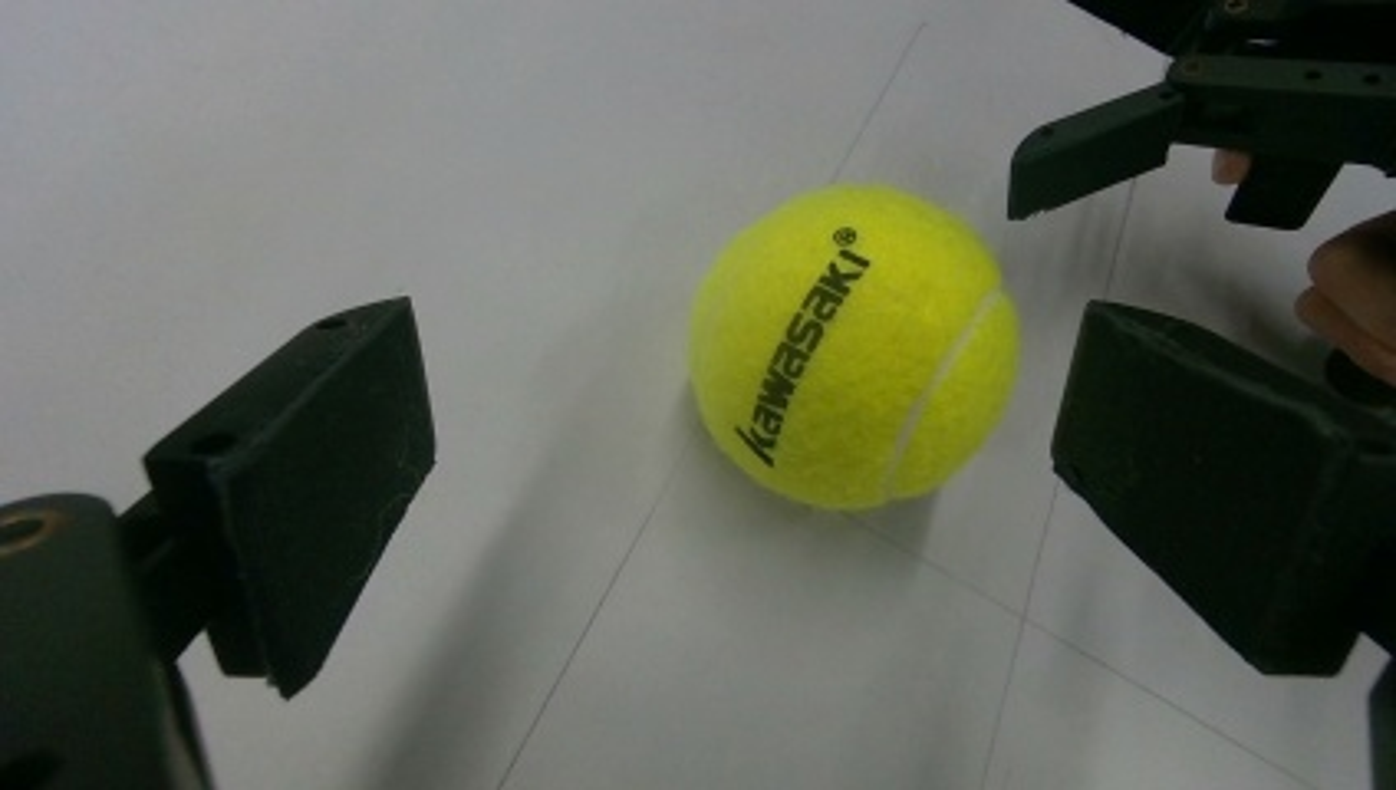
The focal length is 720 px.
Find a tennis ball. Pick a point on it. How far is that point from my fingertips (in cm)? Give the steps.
Where the fingertips would meet: pixel (729, 364), depth ~ 10.8 cm
Tennis ball: pixel (854, 320), depth ~ 12.2 cm
Ahead = object depth - fingertip depth = 12.2 - 10.8 = 1.4 cm
Right of the fingertips ~ 2.2 cm
Down from the fingertips ~ -0.8 cm
Straight-line distance = sqrt(ahead**2 + right**2 + down**2) = sqrt(1.4**2 + 2.2**2 + (-0.8)**2) = 2.7 cm
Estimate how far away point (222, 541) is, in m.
0.062
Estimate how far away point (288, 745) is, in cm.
12.8
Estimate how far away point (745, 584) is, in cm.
16.2
